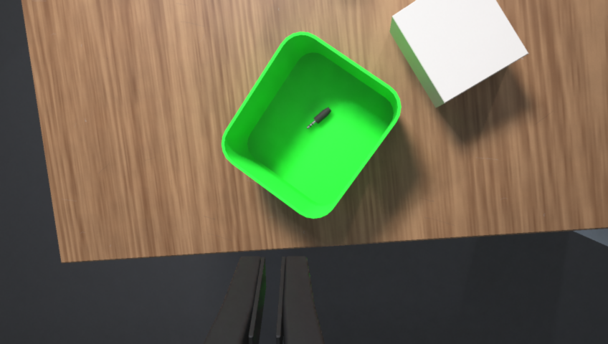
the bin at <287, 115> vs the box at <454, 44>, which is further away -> bin
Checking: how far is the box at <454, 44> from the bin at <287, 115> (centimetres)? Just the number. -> 20.8
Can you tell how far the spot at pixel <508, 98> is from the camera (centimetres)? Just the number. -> 43.5
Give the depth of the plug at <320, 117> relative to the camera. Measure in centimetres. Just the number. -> 46.3
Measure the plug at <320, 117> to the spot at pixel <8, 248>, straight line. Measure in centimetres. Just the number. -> 174.2
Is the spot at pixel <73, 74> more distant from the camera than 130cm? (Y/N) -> N
